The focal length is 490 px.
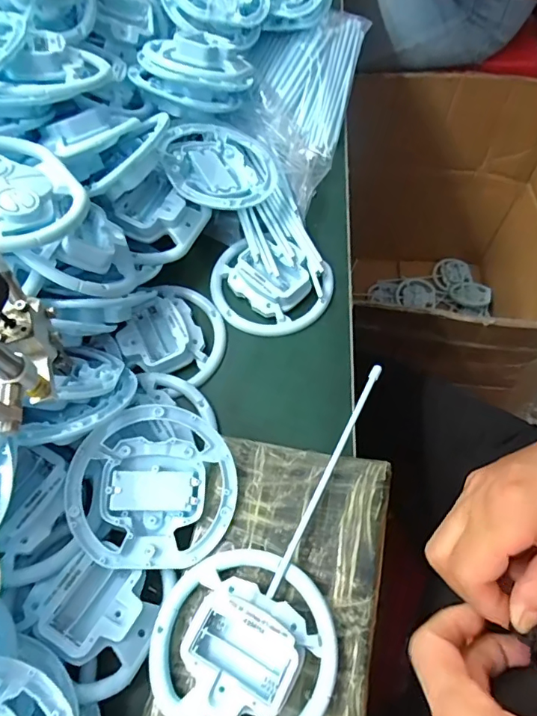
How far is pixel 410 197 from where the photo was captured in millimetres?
1210

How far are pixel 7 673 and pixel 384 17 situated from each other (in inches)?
39.69

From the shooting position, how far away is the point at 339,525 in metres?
0.318

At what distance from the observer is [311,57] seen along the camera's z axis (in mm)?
518

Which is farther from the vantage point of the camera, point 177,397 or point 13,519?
point 177,397

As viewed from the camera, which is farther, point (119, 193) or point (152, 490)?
point (119, 193)

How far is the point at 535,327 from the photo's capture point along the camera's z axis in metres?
0.668

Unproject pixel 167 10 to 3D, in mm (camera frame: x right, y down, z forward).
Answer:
(-101, -346, 487)

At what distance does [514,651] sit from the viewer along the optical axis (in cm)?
25.5

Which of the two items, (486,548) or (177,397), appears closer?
(486,548)

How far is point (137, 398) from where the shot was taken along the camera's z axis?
1.162 feet

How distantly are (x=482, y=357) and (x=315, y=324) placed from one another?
46.1 cm

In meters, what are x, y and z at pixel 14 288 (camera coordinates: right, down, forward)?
(-0.133, -0.037, 0.257)

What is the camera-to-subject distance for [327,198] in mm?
473

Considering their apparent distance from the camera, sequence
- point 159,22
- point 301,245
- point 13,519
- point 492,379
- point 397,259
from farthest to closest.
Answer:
point 397,259
point 492,379
point 159,22
point 301,245
point 13,519

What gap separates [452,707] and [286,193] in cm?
38.5

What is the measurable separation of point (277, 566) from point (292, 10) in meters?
0.548

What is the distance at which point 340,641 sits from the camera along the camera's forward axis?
28.8 centimetres

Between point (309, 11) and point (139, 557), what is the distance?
0.561 meters

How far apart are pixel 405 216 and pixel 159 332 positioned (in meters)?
1.030

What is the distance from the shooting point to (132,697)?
0.991ft

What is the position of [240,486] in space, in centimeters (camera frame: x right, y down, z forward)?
(-1.9, 8.7, 33.1)

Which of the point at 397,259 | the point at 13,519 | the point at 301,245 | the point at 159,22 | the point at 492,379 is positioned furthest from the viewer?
the point at 397,259
